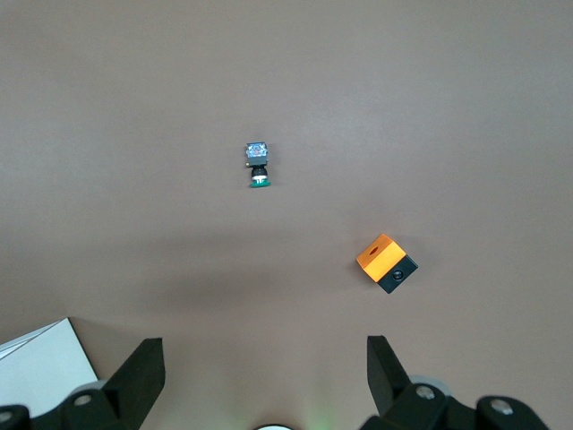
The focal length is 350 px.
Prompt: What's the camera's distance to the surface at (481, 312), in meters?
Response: 0.675 m

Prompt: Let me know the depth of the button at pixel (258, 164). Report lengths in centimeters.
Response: 62.3 cm

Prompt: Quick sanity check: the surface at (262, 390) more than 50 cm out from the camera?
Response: yep

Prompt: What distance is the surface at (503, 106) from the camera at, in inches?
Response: 24.4 in

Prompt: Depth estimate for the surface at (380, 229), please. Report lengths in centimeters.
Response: 65.7 cm

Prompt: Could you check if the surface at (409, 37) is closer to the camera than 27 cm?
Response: nope

